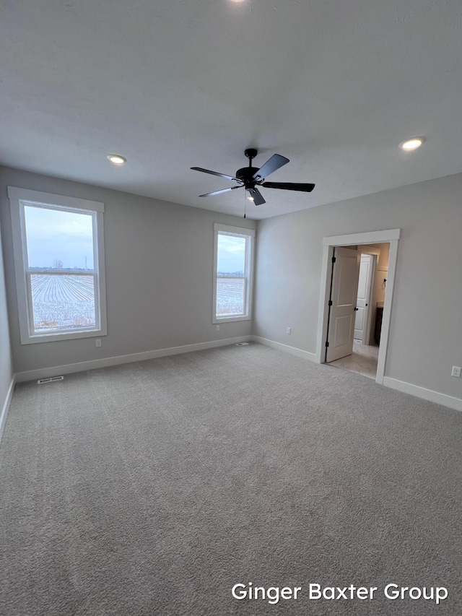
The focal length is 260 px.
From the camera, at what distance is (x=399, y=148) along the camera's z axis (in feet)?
7.68

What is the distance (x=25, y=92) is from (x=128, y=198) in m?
2.17

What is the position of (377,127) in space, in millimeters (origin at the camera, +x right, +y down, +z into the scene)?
(1168, -1434, 2033)

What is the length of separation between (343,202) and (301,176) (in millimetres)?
1278

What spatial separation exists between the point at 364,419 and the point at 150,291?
3539 millimetres

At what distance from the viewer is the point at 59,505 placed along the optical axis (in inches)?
64.4

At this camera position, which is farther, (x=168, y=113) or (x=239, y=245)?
(x=239, y=245)

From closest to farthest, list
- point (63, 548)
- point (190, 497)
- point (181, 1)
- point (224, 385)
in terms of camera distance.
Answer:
point (181, 1) → point (63, 548) → point (190, 497) → point (224, 385)

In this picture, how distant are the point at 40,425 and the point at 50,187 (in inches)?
114

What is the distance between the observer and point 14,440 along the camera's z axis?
88.1 inches

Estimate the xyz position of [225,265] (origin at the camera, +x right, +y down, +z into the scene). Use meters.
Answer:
(-0.11, -0.88, 5.27)

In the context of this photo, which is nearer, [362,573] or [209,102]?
[362,573]

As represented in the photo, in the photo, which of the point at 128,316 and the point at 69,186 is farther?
the point at 128,316

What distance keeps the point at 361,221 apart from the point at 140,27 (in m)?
3.43

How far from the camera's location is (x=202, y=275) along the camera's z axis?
193 inches

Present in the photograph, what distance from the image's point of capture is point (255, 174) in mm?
2330

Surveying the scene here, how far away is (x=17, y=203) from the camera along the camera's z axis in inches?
124

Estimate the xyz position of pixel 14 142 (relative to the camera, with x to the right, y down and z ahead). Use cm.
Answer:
(-209, -160, 248)

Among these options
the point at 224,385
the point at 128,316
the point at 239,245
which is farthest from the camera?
the point at 239,245

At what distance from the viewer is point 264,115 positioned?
1.94 m

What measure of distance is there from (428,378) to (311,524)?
2.59 m

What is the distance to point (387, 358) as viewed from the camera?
140 inches

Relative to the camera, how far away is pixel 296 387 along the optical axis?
344cm
